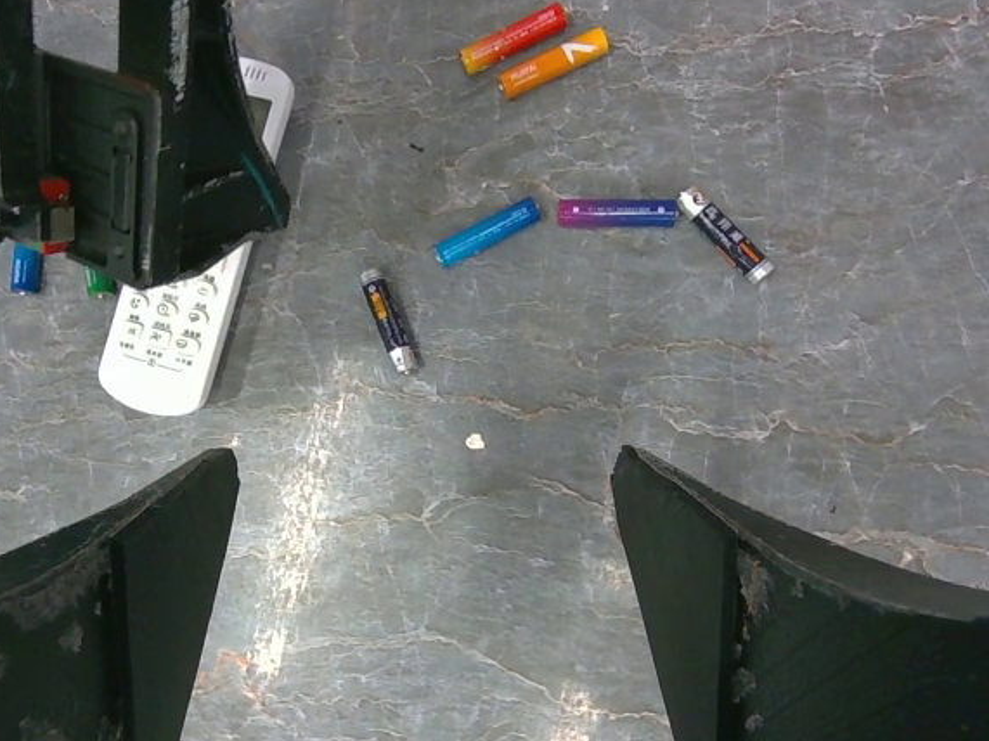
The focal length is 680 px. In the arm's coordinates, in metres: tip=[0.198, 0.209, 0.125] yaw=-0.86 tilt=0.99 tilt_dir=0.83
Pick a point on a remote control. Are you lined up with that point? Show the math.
Remote control: pixel (167, 336)
Going straight down, the gripper lands at: (477, 456)
Offset right in the picture ≈ -0.116 m
Offset up in the picture ≈ 0.048 m
Picture right, in the arm's axes = (cos(yaw), sin(yaw)) = (cos(-0.86), sin(-0.86)) = (0.652, -0.758)
Picture up, in the arm's axes = (-sin(yaw), cos(yaw)) = (0.758, 0.652)
Move = offset right * picture right + offset up * picture up = -0.116 * (0.652, -0.758) + 0.048 * (0.758, 0.652) = (-0.039, 0.119) m
Goal = tip + move = (0.198, 0.209) + (-0.039, 0.119) = (0.159, 0.328) m
Length of the move = sqrt((-0.039)^2 + 0.119^2) = 0.125 m
Lined up (within 0.02 m)? 0.125 >= 0.02, so no
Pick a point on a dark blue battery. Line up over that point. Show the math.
Dark blue battery: pixel (491, 232)
Going straight down, the gripper lands at: (477, 456)
Offset right in the picture ≈ 0.009 m
Offset up in the picture ≈ 0.085 m
Picture right, in the arm's axes = (cos(yaw), sin(yaw)) = (cos(-0.86), sin(-0.86)) = (0.652, -0.758)
Picture up, in the arm's axes = (-sin(yaw), cos(yaw)) = (0.758, 0.652)
Move = offset right * picture right + offset up * picture up = 0.009 * (0.652, -0.758) + 0.085 * (0.758, 0.652) = (0.070, 0.049) m
Goal = tip + move = (0.198, 0.209) + (0.070, 0.049) = (0.268, 0.258) m
Length of the move = sqrt(0.070^2 + 0.049^2) = 0.085 m
Lined up before the move (within 0.02 m)? 0.085 >= 0.02, so no
